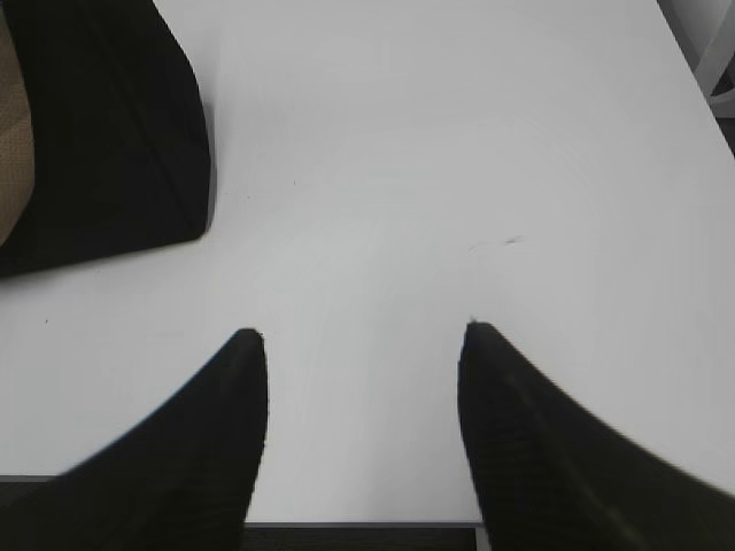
Which is closer to where the photo was taken from, the surface at (222,124) or the surface at (167,501)?
surface at (167,501)
Hey, which is nearer the camera, the surface at (451,22) or the spot located at (103,137)?
spot located at (103,137)
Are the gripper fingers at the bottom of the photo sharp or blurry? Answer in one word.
Blurry
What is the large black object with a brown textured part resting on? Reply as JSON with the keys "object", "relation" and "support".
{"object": "black object with a brown textured part", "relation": "on", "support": "white tabletop"}
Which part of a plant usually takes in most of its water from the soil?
The roots
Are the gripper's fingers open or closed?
They are open
I need to know: is the surface at (664,218) over 30 centimeters from the camera?
yep
Does the surface at (149,229) lie beyond 16 centimeters of the camera?
yep
